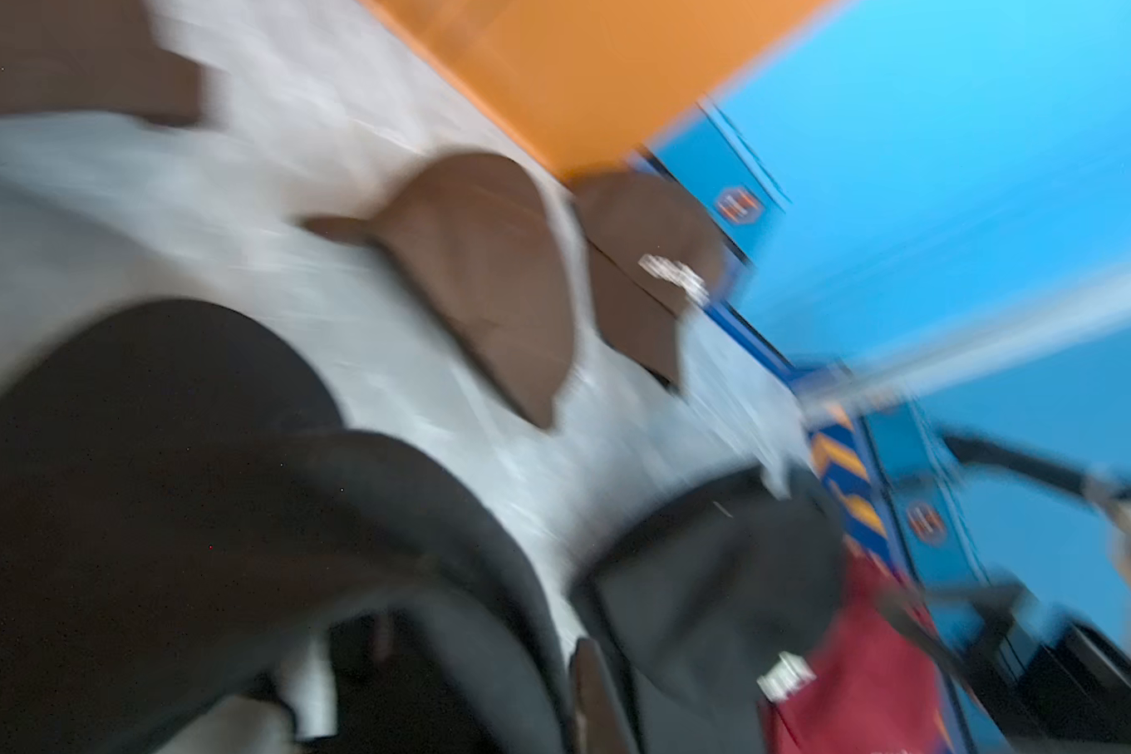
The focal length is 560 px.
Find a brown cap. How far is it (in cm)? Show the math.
Pixel: (653, 234)
Edge pixels: (639, 173), (678, 379)
Size in the image = √((678 - 639)² + (379 - 173)²) = 210 px
Physical size ≈ 20.2 cm
Depth = focal length · physical size / size in the image = 560 · 20.2 / 210 = 53.9 cm
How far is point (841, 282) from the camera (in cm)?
74.8
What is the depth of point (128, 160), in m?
0.259
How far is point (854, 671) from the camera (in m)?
0.439
